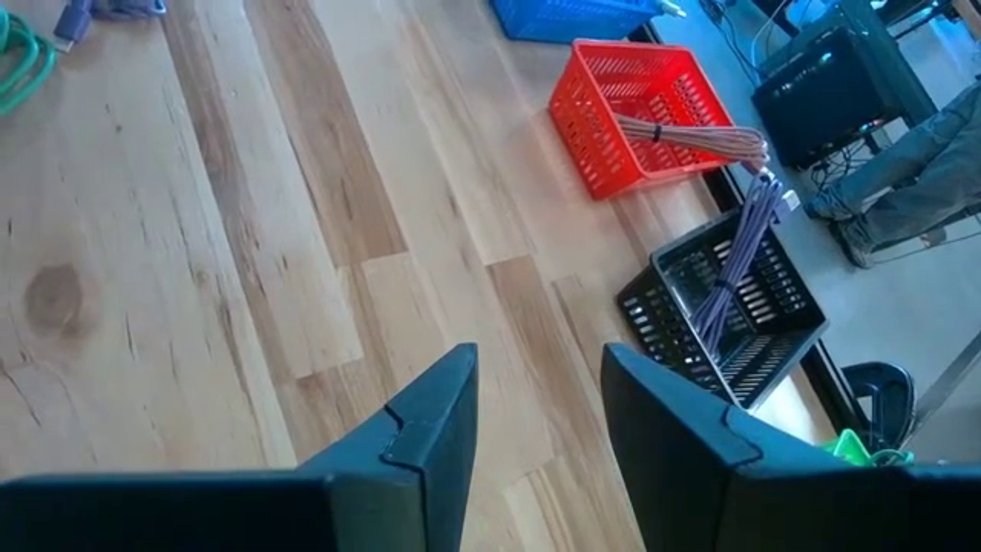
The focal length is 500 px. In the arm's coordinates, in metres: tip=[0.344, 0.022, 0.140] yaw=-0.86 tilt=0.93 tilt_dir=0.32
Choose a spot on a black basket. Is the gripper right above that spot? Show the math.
Black basket: pixel (774, 321)
Where the gripper would land: (372, 449)
Offset right in the image: about 0.314 m
Offset up in the image: about 0.118 m
Image right, in the arm's axes = (cos(yaw), sin(yaw)) = (cos(-0.86), sin(-0.86)) = (0.652, -0.758)
Image up, in the arm's axes = (-sin(yaw), cos(yaw)) = (0.758, 0.652)
Move = offset right * image right + offset up * image up = 0.314 * (0.652, -0.758) + 0.118 * (0.758, 0.652) = (0.294, -0.161) m
Goal = tip + move = (0.344, 0.022) + (0.294, -0.161) = (0.638, -0.139) m
Distance to move = sqrt(0.294^2 + (-0.161)^2) = 0.335 m
Lined up (within 0.02 m)? 0.335 >= 0.02, so no
